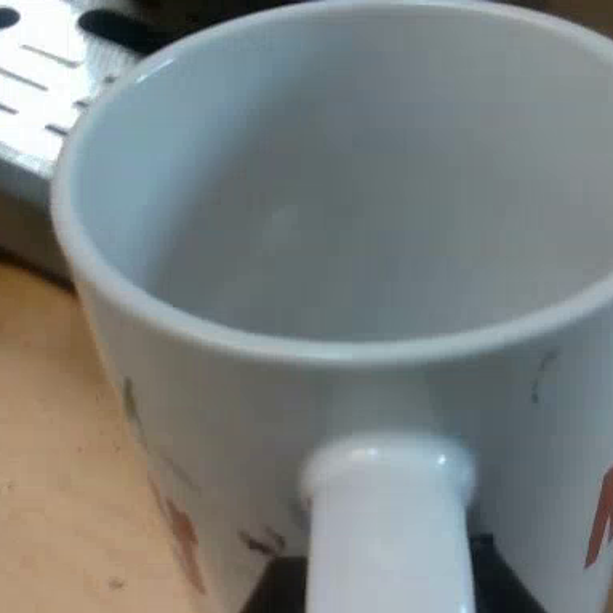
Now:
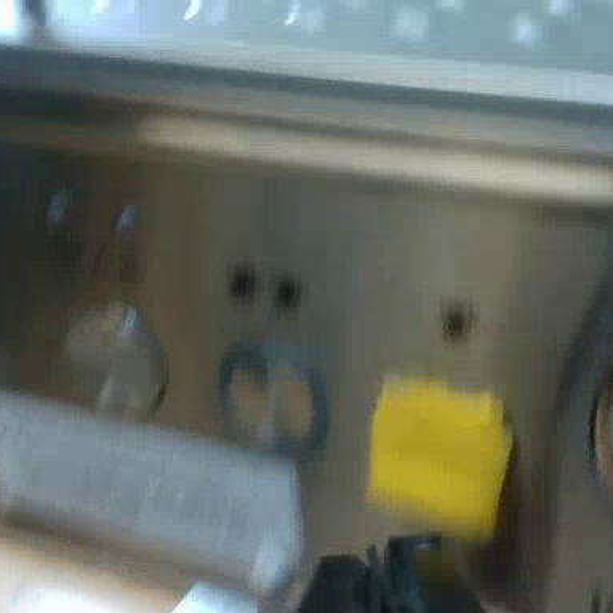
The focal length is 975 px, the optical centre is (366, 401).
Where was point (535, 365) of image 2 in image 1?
out of view
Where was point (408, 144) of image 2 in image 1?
out of view
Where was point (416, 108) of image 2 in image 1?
out of view
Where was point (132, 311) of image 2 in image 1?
out of view
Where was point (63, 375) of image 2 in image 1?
out of view
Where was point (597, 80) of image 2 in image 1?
out of view
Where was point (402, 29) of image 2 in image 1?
out of view
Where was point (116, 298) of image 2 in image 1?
out of view
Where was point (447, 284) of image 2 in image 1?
out of view
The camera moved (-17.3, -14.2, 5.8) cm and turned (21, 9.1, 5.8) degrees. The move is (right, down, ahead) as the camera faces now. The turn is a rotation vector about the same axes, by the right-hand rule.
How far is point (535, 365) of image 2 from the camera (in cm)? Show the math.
Same point in image 1: out of view, so can't triangulate
Estimated depth ≈ 13.2 cm
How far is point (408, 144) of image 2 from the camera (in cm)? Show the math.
Same point in image 1: out of view, so can't triangulate
Estimated depth ≈ 12.6 cm
